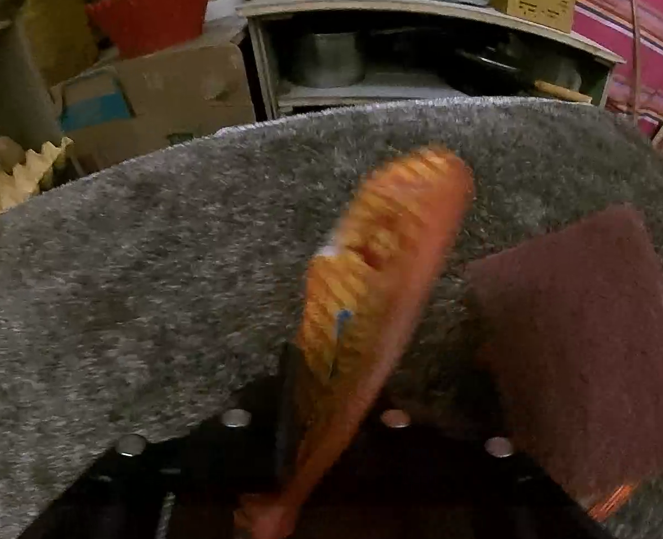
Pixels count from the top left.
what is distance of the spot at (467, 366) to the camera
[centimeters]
Somewhere near 12.1cm.
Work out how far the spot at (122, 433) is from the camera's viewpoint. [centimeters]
Approximately 10.2cm.
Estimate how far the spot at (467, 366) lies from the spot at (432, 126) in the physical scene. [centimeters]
They're about 16.4cm apart.
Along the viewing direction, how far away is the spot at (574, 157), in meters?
The spot at (574, 157) sits about 0.206m away.
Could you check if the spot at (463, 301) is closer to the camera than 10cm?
no
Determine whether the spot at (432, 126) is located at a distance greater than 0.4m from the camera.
no
